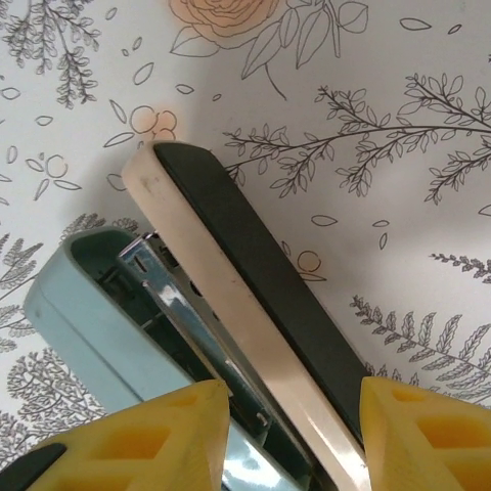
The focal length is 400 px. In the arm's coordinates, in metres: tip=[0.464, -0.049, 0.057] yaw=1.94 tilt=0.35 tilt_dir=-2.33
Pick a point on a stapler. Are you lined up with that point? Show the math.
Stapler: pixel (235, 297)
Going straight down, the gripper lands at: (296, 391)
Gap right in the picture ≈ -0.014 m
Gap up in the picture ≈ 0.024 m
Picture right, in the arm's axes = (cos(yaw), sin(yaw)) = (cos(1.94), sin(1.94)) = (-0.361, 0.933)
Picture up, in the arm's axes = (-sin(yaw), cos(yaw)) = (-0.933, -0.361)
Move = gap right · picture right + gap up · picture up = -0.014 · (-0.361, 0.933) + 0.024 · (-0.933, -0.361) = (-0.017, -0.022) m
Goal = tip + move = (0.464, -0.049) + (-0.017, -0.022) = (0.447, -0.071) m
Length of the move = √((-0.017)² + (-0.022)²) = 0.028 m
Lined up (within 0.02 m)? 0.028 ≥ 0.02, so no
